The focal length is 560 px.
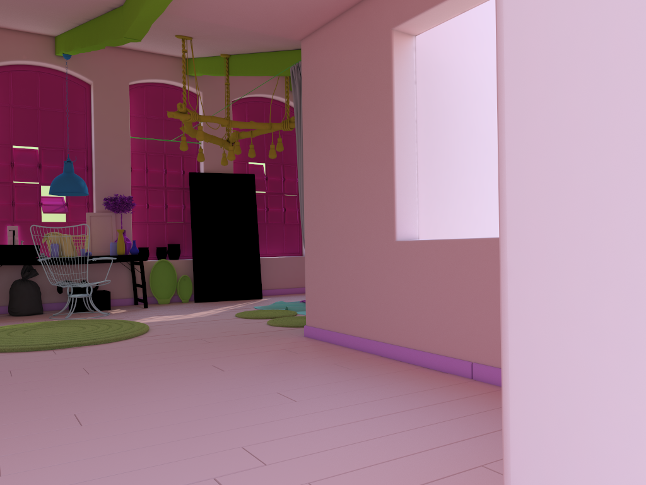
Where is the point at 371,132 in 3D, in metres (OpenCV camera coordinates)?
(0.40, -0.95, 4.58)

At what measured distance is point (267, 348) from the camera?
495 centimetres

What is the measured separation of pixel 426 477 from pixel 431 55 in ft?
11.7

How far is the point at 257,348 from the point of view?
16.3ft

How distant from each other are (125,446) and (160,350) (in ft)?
8.01

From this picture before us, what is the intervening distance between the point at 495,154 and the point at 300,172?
1.87 meters

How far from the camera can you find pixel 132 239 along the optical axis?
30.4ft

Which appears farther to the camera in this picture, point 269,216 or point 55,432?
point 269,216

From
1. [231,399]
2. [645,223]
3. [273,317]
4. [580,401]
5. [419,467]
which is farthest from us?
[273,317]

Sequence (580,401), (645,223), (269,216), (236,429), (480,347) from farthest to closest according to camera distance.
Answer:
(269,216), (480,347), (236,429), (580,401), (645,223)

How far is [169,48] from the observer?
26.4 ft

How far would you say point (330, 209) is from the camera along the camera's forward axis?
513 centimetres

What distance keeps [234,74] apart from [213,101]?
2122 millimetres

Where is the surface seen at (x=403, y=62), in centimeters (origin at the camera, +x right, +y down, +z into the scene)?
(63, -147, 440)

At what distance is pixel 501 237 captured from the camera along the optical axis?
710 mm

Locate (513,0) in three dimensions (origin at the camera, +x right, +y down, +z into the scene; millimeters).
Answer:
(234, -305, 688)

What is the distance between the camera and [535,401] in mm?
671

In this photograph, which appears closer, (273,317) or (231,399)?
(231,399)

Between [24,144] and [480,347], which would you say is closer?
[480,347]

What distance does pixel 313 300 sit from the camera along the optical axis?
17.8ft

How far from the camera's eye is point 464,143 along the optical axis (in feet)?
15.9

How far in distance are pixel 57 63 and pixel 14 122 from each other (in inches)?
42.8

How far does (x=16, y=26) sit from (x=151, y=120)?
238 centimetres
